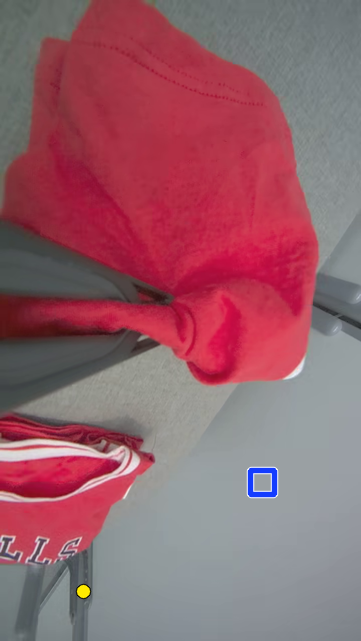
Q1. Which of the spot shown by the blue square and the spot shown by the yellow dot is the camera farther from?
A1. spot shown by the yellow dot

